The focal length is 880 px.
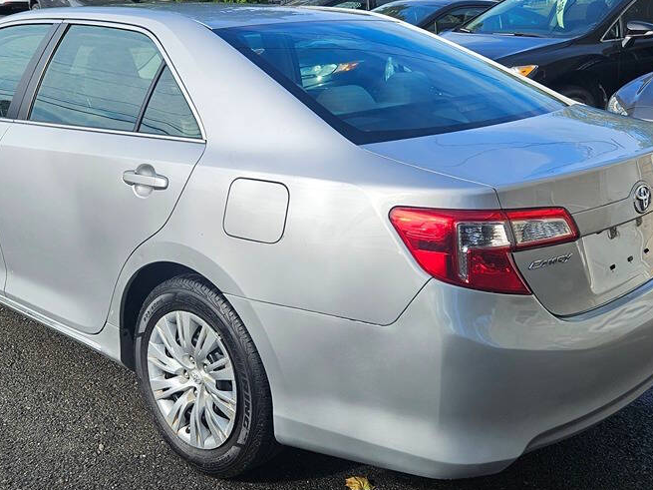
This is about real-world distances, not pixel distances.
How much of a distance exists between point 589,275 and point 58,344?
8.34 feet

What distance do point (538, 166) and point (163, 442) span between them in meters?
1.73

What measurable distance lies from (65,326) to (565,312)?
6.45 ft

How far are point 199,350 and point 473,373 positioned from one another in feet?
3.21

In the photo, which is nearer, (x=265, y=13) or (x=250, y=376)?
(x=250, y=376)

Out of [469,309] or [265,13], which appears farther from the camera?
[265,13]

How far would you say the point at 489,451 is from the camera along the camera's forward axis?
2.57m

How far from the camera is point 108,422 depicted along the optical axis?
3472 mm

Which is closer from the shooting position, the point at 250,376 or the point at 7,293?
the point at 250,376

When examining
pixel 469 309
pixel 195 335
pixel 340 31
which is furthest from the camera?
pixel 340 31

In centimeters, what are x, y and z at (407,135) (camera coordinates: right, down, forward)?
(26, -36, 288)

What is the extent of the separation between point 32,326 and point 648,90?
468 centimetres

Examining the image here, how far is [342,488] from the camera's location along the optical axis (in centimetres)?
311

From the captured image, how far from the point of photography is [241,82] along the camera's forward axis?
2995 millimetres

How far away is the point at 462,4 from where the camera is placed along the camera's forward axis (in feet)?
39.8

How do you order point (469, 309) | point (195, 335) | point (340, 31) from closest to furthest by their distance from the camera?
point (469, 309)
point (195, 335)
point (340, 31)

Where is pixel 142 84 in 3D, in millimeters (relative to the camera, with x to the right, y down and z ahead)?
(-704, -612, 3286)

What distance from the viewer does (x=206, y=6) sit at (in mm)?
3930

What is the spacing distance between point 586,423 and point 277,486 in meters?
1.05

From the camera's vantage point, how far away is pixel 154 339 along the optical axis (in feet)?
10.4

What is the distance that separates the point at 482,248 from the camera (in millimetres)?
2456

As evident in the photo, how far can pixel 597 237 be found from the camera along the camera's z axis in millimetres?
2729

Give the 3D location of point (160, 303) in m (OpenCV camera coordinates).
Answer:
(-0.59, 0.20, 3.07)
